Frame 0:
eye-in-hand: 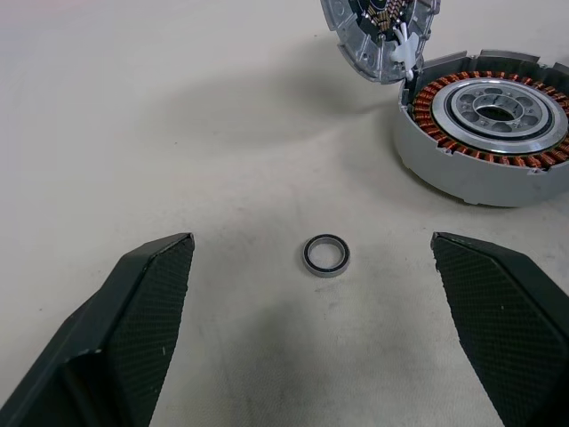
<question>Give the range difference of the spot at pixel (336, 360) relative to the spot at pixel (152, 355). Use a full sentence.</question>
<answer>Taking the spot at pixel (152, 355) as the reference, the spot at pixel (336, 360) is farther away by 4.7 centimetres.</answer>
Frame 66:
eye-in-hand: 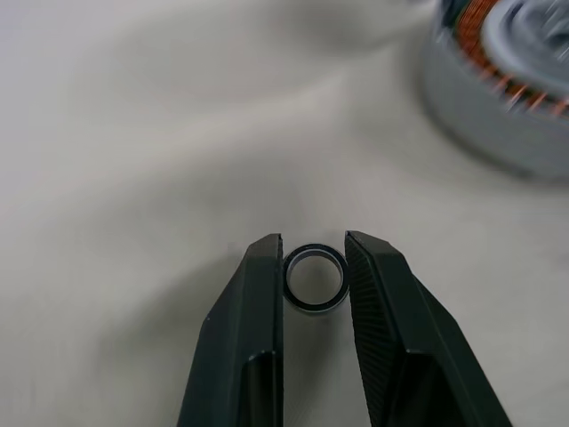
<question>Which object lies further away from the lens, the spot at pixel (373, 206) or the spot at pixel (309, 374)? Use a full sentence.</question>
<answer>Ranking the spot at pixel (373, 206) and the spot at pixel (309, 374) by depth, the farther comes out as the spot at pixel (373, 206).</answer>
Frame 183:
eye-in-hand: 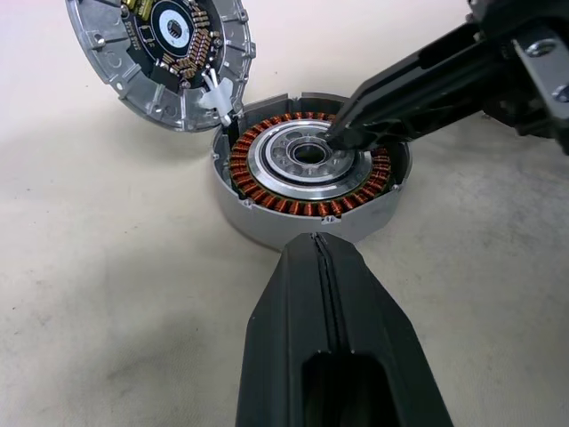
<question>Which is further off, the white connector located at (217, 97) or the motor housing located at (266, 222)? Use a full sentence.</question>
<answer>Between the white connector located at (217, 97) and the motor housing located at (266, 222), the one lying at greater depth is the white connector.</answer>
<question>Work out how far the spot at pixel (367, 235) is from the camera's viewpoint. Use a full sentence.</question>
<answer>Judging by eye, the spot at pixel (367, 235) is 15.0 centimetres from the camera.</answer>
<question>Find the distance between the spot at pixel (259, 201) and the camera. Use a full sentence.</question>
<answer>The depth of the spot at pixel (259, 201) is 14.5 centimetres.</answer>
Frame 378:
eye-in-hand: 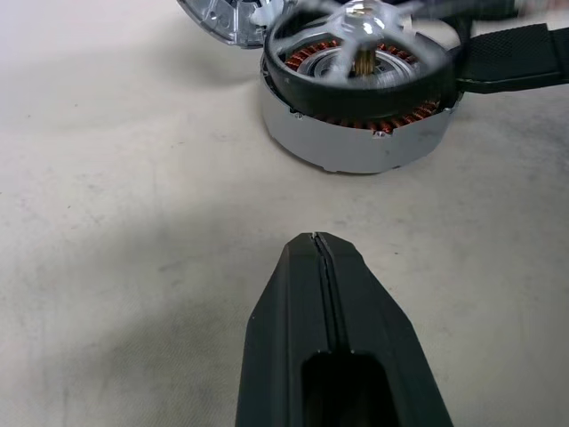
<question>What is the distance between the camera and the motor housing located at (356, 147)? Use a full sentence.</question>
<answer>From the viewpoint of this photo, the motor housing located at (356, 147) is 13.3 centimetres away.</answer>
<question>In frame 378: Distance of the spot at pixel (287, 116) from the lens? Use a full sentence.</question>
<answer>The spot at pixel (287, 116) is at a depth of 13.9 centimetres.</answer>
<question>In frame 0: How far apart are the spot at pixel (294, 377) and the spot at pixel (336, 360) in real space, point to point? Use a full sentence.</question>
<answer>The direct distance between the spot at pixel (294, 377) and the spot at pixel (336, 360) works out to 1.5 centimetres.</answer>
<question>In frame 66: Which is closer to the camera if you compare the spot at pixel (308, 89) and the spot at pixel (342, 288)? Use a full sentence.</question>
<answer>Of the spot at pixel (342, 288) and the spot at pixel (308, 89), the one nearer the lens is the spot at pixel (342, 288).</answer>
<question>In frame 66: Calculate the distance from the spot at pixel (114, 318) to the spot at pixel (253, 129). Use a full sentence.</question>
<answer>Measured point to point, the spot at pixel (114, 318) and the spot at pixel (253, 129) are 7.9 centimetres apart.</answer>
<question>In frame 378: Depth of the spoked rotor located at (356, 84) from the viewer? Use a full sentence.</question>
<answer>The camera sees the spoked rotor located at (356, 84) at a depth of 12.4 centimetres.</answer>
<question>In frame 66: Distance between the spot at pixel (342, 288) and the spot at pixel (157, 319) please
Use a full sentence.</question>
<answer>Measured in 3D, the distance from the spot at pixel (342, 288) to the spot at pixel (157, 319) is 5.4 centimetres.</answer>
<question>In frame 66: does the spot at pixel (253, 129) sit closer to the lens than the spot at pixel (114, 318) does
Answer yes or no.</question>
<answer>no</answer>
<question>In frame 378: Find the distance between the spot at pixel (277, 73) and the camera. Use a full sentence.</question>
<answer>From the lens, the spot at pixel (277, 73) is about 13.6 centimetres away.</answer>
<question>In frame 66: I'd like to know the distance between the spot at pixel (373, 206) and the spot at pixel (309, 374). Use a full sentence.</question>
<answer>The distance separating the spot at pixel (373, 206) and the spot at pixel (309, 374) is roughly 5.3 centimetres.</answer>
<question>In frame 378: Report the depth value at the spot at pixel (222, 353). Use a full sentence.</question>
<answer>The spot at pixel (222, 353) has a depth from the camera of 10.8 centimetres.</answer>
